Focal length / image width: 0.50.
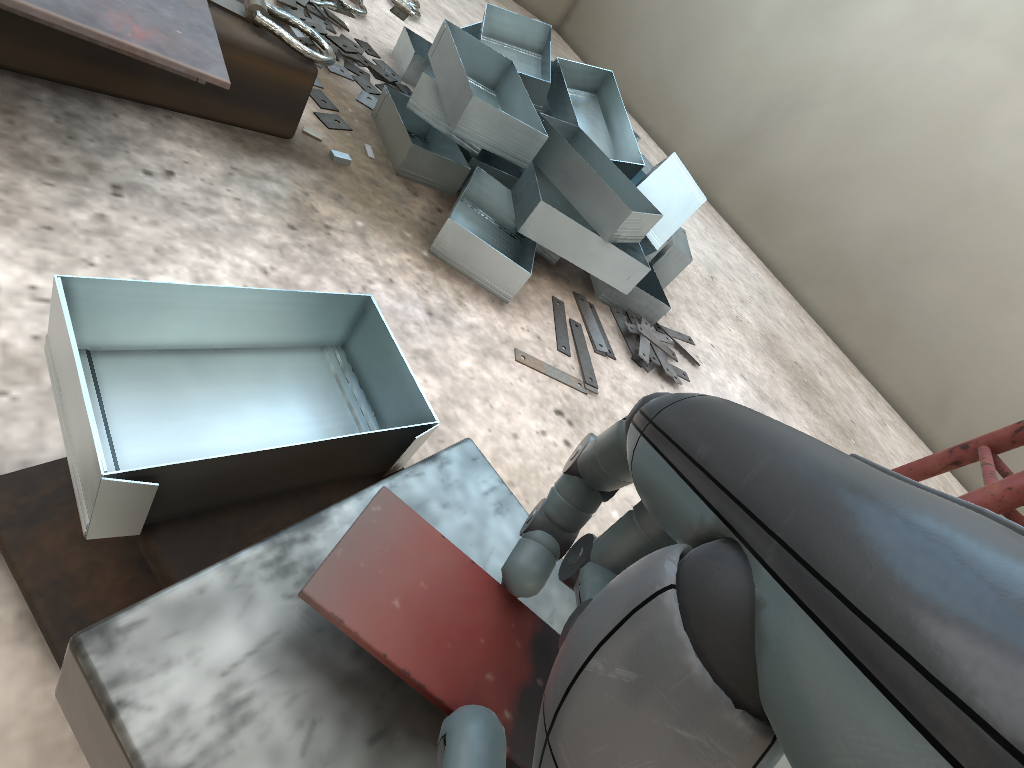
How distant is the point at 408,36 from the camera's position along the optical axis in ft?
2.922

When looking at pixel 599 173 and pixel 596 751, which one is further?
pixel 599 173

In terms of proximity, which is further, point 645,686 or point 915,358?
point 915,358

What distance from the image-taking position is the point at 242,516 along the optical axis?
0.229 m

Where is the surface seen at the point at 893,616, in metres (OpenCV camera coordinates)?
(0.041, 0.025, 0.058)

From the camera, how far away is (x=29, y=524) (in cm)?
23.3

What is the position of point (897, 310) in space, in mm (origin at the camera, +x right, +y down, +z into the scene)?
(1119, -213, 1552)

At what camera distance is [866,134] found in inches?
63.26

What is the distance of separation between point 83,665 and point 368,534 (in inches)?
2.97

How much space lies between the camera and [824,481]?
0.262 ft

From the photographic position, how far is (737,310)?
1.222 metres

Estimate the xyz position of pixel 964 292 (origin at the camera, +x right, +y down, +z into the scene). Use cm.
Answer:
(122.5, -24.8, 144.7)

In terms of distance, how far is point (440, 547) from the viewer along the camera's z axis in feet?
0.610

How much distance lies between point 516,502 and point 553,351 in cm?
37.4

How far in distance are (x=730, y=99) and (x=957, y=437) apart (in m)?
1.313

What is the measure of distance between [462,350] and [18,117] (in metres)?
0.368

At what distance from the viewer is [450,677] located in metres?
0.159

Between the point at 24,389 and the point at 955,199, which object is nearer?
the point at 24,389

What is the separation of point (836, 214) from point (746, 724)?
1.952 m

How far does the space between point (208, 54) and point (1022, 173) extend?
184.4 centimetres

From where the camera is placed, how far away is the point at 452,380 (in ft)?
1.572

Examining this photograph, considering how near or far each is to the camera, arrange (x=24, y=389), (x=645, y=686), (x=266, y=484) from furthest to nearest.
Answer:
(x=24, y=389)
(x=266, y=484)
(x=645, y=686)

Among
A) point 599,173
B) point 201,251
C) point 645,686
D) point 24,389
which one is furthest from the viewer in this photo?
point 599,173
